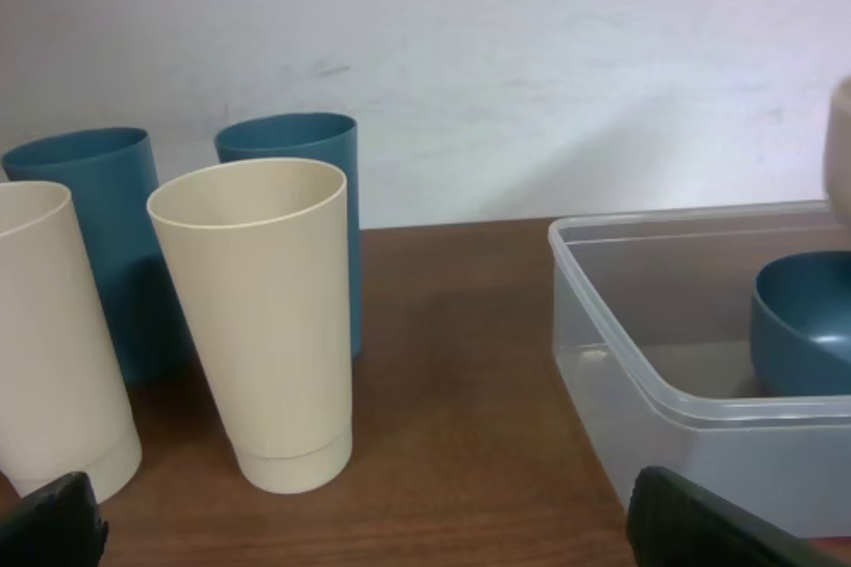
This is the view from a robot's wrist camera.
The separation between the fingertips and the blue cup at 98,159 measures 30 cm.
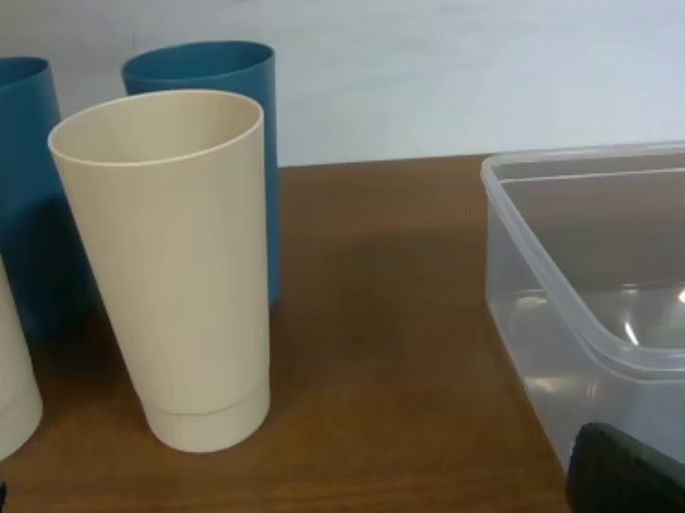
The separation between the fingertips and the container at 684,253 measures 39 cm.
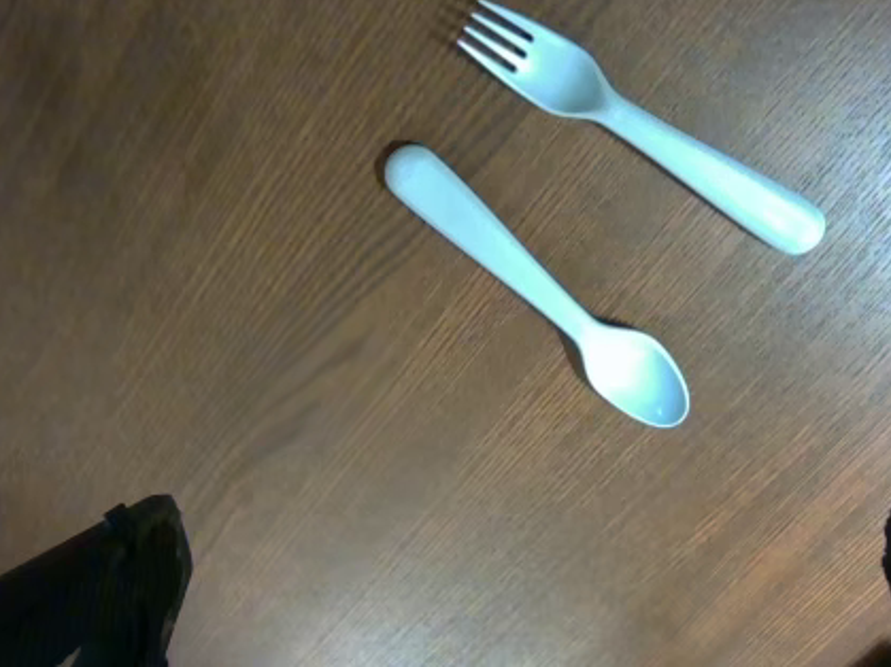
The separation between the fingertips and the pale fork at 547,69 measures 19 cm.
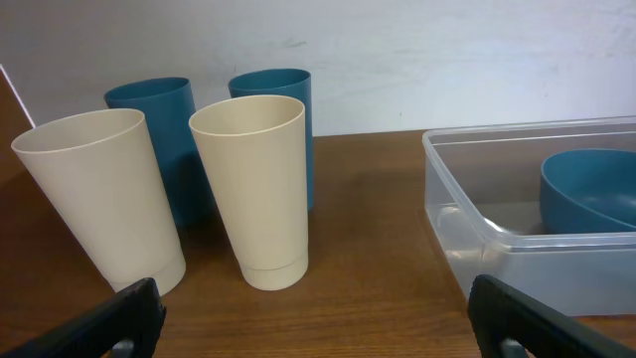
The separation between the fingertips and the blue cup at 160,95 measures 30 cm.
